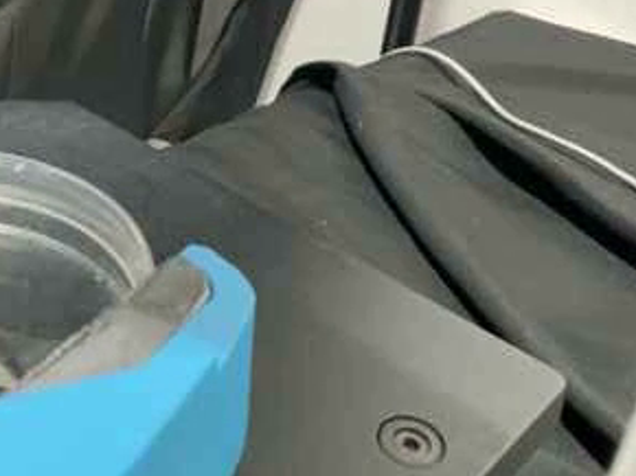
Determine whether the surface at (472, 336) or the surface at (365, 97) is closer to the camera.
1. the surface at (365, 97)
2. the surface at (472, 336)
2
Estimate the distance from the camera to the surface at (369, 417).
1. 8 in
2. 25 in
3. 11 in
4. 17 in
1
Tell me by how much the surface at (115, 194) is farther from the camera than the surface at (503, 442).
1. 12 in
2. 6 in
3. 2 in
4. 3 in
3
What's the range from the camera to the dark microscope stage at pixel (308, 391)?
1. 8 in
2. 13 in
1
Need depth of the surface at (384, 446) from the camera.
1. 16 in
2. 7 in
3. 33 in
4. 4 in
2
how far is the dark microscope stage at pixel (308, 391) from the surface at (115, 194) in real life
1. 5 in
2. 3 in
2
